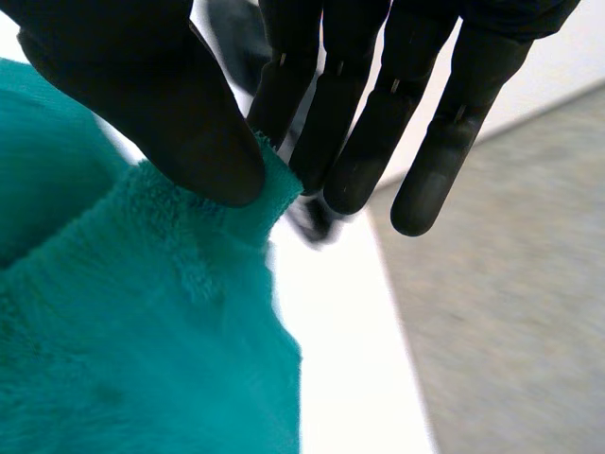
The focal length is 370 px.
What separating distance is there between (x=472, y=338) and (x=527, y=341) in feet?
0.264

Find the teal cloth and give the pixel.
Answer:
[142,359]

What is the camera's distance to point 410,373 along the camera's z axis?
0.613 meters

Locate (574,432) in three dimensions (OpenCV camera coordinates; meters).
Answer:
(0.364, 0.276, 0.489)

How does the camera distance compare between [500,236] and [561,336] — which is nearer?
[561,336]

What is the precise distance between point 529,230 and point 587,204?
9.7cm

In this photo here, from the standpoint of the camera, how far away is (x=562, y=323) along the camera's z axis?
1.834 feet

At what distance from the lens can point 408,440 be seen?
463mm

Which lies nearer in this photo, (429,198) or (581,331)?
(429,198)

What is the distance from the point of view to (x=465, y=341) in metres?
0.618

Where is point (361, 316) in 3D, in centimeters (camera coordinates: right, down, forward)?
(8.3, 12.3, 49.4)

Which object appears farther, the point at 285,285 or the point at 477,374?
the point at 477,374

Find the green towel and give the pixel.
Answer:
(142, 340)

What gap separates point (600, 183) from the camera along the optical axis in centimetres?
63.6

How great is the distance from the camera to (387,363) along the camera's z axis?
509 millimetres

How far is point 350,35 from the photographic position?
0.127 meters

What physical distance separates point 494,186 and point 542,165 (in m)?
0.091

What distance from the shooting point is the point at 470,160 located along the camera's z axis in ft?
2.641
